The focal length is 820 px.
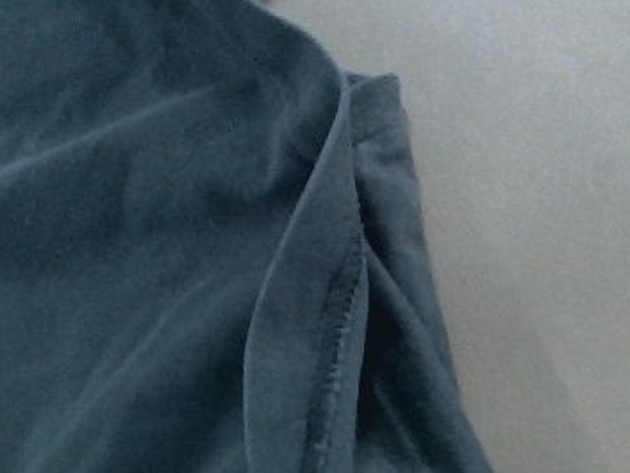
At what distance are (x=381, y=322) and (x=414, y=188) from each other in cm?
3.9

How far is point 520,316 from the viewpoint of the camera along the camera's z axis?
0.194 metres

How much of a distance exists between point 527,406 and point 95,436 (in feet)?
0.348

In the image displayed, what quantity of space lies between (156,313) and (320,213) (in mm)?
62

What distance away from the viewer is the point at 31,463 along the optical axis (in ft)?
0.715

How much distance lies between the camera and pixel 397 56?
227 mm

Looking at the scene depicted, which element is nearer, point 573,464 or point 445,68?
point 573,464

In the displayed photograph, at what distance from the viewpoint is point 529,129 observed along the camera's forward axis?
20.7cm

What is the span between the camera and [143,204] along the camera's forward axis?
22.6cm

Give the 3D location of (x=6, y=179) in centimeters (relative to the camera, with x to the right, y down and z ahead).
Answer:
(-9.0, -1.7, 24.3)

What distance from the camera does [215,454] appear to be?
7.78 inches

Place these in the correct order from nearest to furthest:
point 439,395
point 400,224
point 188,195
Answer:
point 439,395, point 400,224, point 188,195

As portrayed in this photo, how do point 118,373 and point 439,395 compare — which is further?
point 118,373

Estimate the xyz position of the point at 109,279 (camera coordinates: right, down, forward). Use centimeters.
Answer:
(-5.7, 1.2, 22.8)

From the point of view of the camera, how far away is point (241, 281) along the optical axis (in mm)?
207

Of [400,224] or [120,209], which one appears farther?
[120,209]

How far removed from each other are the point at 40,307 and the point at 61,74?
0.239 ft

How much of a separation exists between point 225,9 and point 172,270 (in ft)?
0.228

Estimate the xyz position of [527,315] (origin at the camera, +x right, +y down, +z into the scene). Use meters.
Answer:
(0.050, 0.019, 0.194)

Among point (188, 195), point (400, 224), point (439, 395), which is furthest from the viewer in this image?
point (188, 195)

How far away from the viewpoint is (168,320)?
214 mm

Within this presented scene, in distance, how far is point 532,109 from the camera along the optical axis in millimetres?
209

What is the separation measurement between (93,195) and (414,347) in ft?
0.343
